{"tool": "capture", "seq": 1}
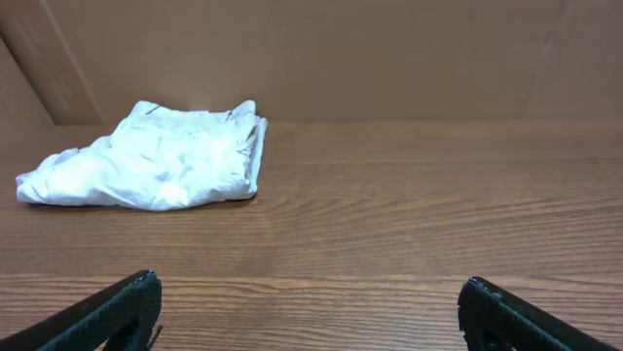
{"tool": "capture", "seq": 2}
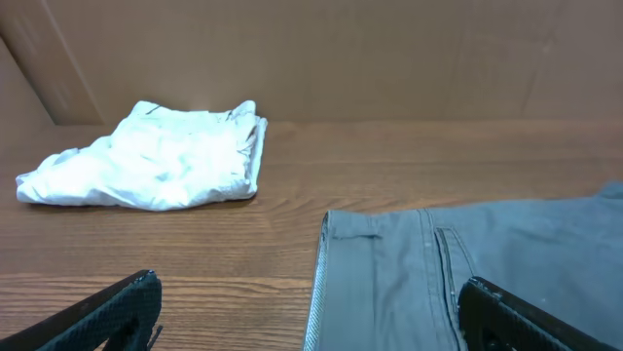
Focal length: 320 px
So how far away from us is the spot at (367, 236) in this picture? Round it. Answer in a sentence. From where the picture was taken, the spot at (367, 236) is about 13 in away.
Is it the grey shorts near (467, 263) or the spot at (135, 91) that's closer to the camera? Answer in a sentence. Looking at the grey shorts near (467, 263) and the spot at (135, 91), the camera sits closer to the grey shorts near (467, 263).
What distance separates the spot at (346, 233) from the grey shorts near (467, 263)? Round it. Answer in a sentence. The actual distance between the spot at (346, 233) and the grey shorts near (467, 263) is close to 5 in.
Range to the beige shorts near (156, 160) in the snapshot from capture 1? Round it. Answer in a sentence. The z-distance from the camera to the beige shorts near (156, 160) in the snapshot from capture 1 is 16 in.
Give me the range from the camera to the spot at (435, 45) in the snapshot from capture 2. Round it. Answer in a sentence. The distance from the camera to the spot at (435, 45) in the snapshot from capture 2 is 20 in.
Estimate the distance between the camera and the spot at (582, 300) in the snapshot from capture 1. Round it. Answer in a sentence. Relative to the camera, the spot at (582, 300) in the snapshot from capture 1 sits at a depth of 10 in.
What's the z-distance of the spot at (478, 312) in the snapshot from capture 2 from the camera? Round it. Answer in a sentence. The spot at (478, 312) in the snapshot from capture 2 sits 3 in from the camera.
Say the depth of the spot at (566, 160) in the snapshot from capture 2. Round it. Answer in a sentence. The spot at (566, 160) in the snapshot from capture 2 appears at a camera distance of 18 in.
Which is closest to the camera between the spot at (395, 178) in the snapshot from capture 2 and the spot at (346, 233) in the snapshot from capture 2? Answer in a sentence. Weighing the spot at (395, 178) in the snapshot from capture 2 against the spot at (346, 233) in the snapshot from capture 2 for camera distance, the nearer is the spot at (346, 233) in the snapshot from capture 2.
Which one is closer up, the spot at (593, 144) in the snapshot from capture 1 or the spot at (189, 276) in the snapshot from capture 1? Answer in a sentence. Of the spot at (593, 144) in the snapshot from capture 1 and the spot at (189, 276) in the snapshot from capture 1, the lower depth value goes to the spot at (189, 276) in the snapshot from capture 1.
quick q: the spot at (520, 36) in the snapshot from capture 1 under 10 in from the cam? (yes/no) no
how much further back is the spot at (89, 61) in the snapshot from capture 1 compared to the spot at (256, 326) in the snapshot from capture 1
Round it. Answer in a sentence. The depth gap between the spot at (256, 326) in the snapshot from capture 1 and the farther spot at (89, 61) in the snapshot from capture 1 is 12 in.
